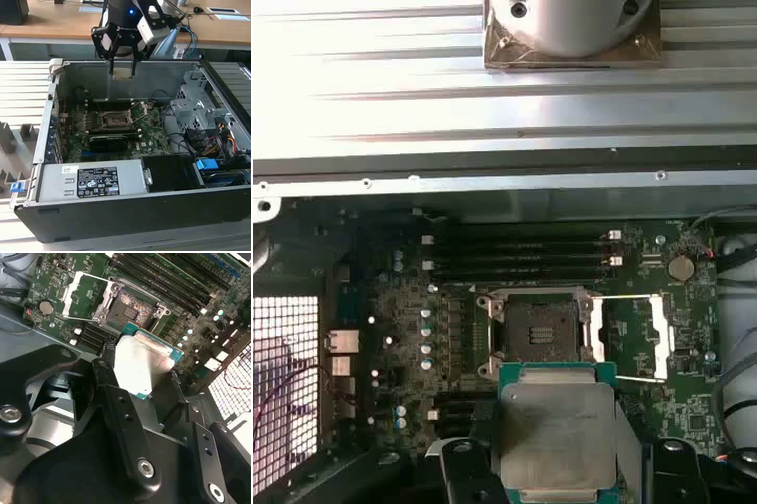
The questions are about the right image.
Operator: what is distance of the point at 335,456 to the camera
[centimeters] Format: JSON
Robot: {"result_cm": 32}
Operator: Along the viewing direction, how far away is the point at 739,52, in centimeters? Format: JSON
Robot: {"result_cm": 36}
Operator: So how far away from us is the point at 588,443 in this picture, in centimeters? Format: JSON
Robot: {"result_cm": 15}
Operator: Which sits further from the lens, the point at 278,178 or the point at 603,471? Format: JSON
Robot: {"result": "point at 278,178"}
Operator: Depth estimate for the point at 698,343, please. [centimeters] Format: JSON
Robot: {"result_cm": 32}
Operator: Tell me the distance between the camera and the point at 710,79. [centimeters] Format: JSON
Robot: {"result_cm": 36}
